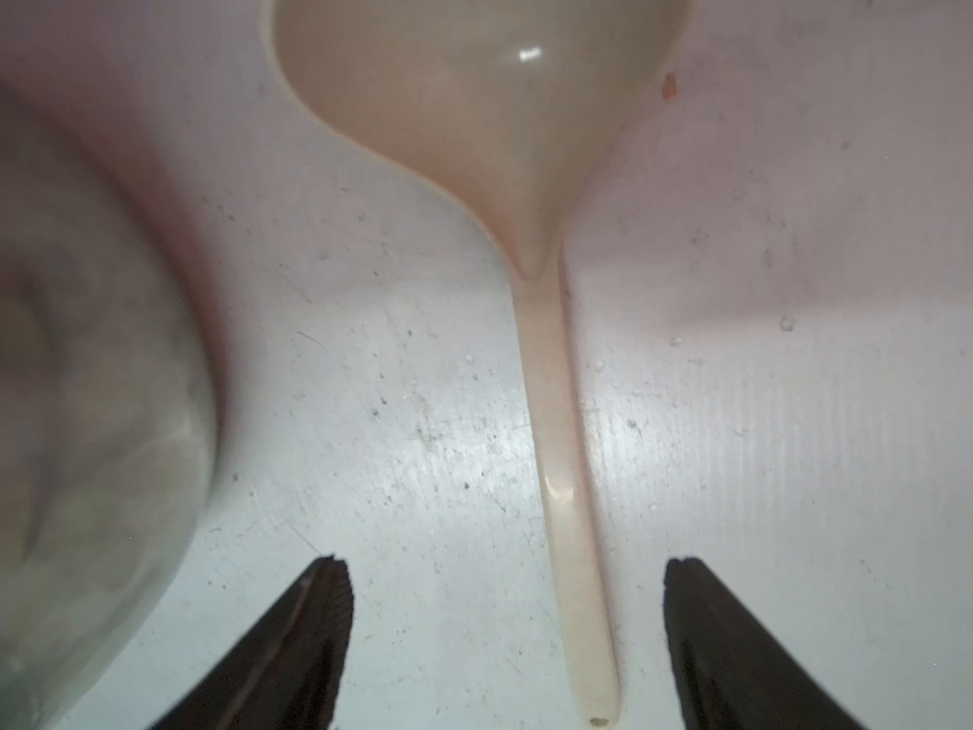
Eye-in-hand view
Am I, at my fingertips, closer than 16 cm to the spoon handle at (539, 294)? Reply YES or NO.
Answer:
YES
